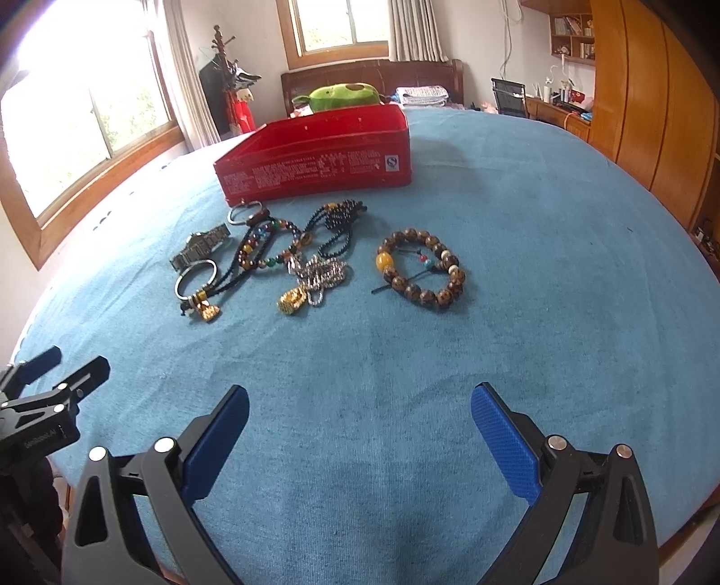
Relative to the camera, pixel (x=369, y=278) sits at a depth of 20.4 cm.
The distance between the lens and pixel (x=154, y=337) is 19.2 cm.
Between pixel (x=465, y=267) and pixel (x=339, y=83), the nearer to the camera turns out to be pixel (x=465, y=267).
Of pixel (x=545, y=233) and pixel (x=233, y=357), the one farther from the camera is pixel (x=545, y=233).
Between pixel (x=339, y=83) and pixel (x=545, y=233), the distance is 281.6 cm.
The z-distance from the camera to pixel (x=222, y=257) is 24.9 cm.
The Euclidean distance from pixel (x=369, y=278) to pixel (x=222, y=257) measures 15.4 cm.
